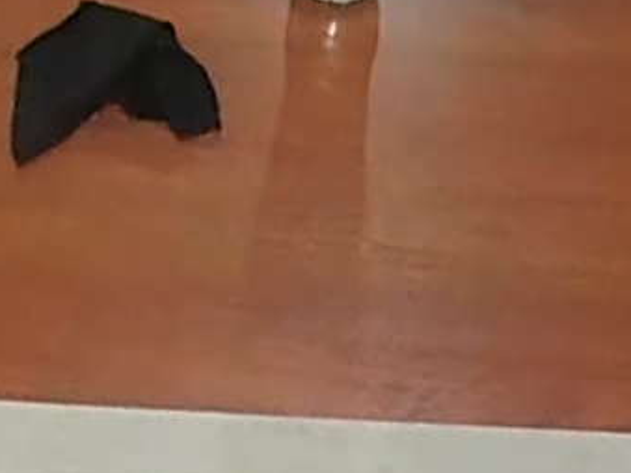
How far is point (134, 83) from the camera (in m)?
0.780
